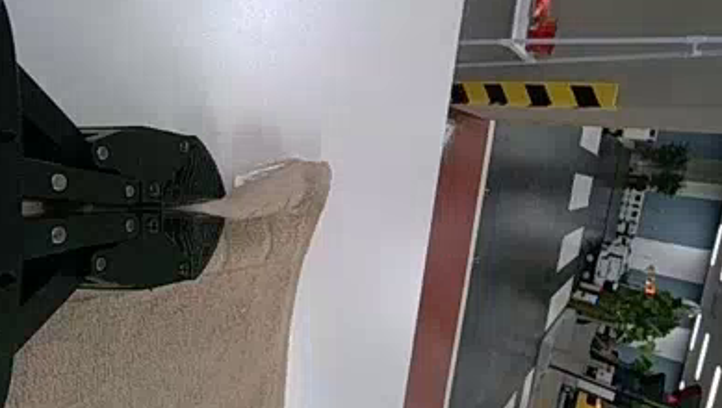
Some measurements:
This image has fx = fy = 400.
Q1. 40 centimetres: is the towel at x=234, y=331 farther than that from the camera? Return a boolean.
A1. false

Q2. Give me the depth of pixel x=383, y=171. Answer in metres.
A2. 0.338 metres

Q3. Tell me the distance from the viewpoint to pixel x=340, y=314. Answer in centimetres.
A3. 32.9 centimetres

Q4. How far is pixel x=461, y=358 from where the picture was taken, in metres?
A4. 3.292 metres

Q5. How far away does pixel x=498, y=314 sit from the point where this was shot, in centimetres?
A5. 388.7 centimetres

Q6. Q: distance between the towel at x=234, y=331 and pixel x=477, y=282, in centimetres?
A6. 322.6 centimetres

